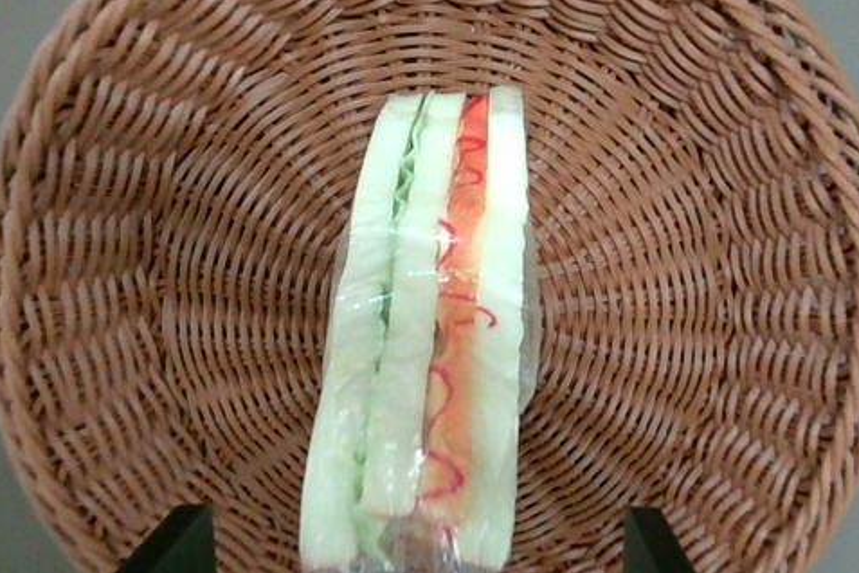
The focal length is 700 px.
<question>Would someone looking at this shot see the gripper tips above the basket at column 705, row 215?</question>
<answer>No.</answer>
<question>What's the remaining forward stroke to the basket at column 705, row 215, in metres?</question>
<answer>0.102 metres or so.</answer>
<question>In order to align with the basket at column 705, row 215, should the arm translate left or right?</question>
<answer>Right for the basket at column 705, row 215.</answer>
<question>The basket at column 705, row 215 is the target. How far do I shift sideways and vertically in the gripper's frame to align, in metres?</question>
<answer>It's 0.096 metres right and 0.065 metres up.</answer>
